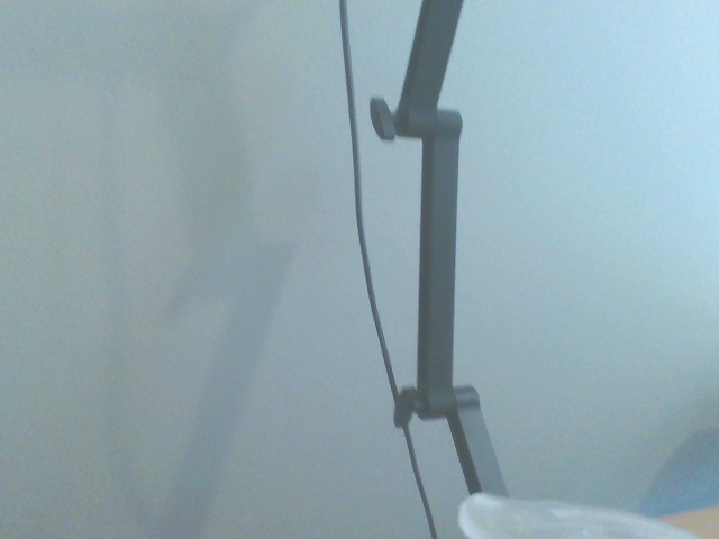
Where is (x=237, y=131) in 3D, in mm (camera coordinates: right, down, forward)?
(-110, -135, 630)

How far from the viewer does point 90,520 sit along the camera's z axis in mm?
696

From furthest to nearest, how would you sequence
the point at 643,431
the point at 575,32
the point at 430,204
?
1. the point at 643,431
2. the point at 575,32
3. the point at 430,204

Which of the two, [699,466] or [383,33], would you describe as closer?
[383,33]

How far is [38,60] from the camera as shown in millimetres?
553

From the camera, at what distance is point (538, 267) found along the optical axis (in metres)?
0.823

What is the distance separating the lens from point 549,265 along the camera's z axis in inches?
32.60

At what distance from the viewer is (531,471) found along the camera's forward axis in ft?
3.051

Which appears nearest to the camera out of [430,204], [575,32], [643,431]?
[430,204]

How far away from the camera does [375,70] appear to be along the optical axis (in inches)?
26.21

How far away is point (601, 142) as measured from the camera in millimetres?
796

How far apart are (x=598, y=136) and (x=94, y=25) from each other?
547 millimetres

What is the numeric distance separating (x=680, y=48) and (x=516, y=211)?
270mm

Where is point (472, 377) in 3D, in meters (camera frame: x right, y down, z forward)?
(0.144, 0.125, 0.843)

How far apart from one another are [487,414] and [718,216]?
403 mm

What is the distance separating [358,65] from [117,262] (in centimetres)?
29.4

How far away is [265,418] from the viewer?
73.8cm

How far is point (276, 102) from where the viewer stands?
24.99 inches

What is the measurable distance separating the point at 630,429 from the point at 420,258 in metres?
0.550

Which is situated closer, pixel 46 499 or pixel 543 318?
pixel 46 499

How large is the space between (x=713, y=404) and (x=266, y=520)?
686 mm

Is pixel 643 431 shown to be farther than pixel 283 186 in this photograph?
Yes

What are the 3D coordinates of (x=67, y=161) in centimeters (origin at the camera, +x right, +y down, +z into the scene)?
(-24.6, -9.9, 58.4)
